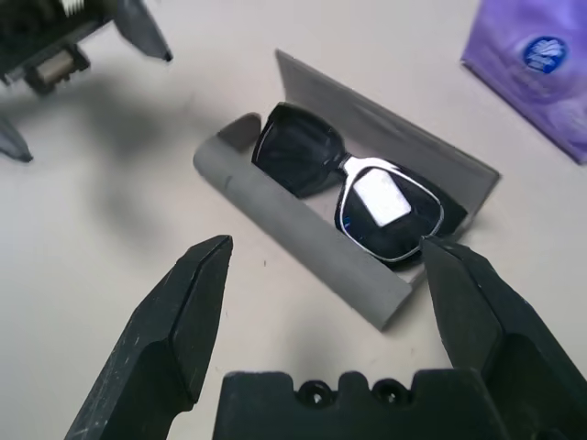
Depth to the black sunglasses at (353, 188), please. The camera sees the black sunglasses at (353, 188) at a depth of 20.5 centimeters.
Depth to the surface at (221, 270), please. The camera sees the surface at (221, 270) at a depth of 11.5 centimeters.
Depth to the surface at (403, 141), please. The camera sees the surface at (403, 141) at a depth of 19.5 centimeters.
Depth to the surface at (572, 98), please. The camera sees the surface at (572, 98) at a depth of 20.9 centimeters.
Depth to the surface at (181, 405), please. The camera sees the surface at (181, 405) at a depth of 8.7 centimeters.
